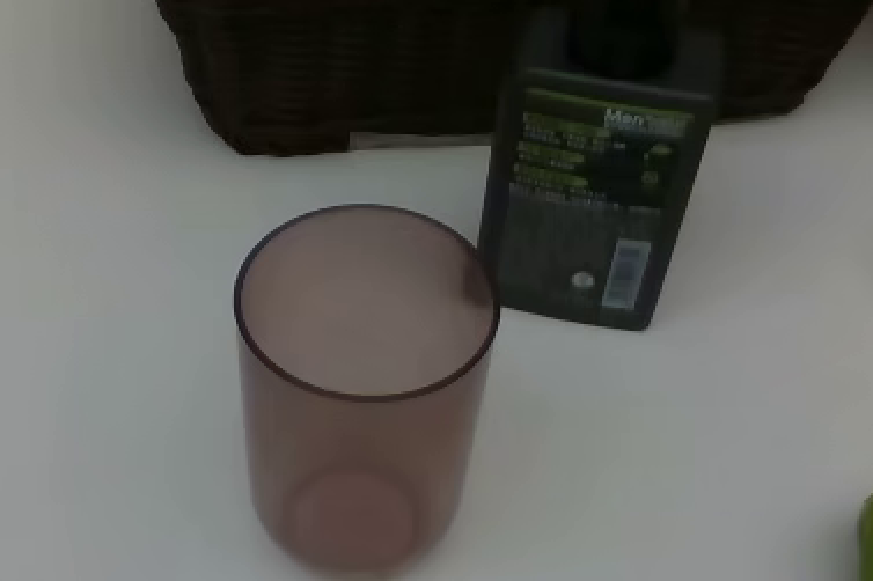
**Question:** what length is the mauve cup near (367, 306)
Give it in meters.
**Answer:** I'd guess 0.107 m.

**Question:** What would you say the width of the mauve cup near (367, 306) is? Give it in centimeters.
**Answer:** I'd estimate 6.1 cm.

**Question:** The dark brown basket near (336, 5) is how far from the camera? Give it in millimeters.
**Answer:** It's roughly 465 mm from the lens.

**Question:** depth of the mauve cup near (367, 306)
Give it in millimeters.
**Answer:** 390 mm from the camera.

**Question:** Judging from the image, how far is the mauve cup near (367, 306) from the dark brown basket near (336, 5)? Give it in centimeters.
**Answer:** Just about 13.0 cm.

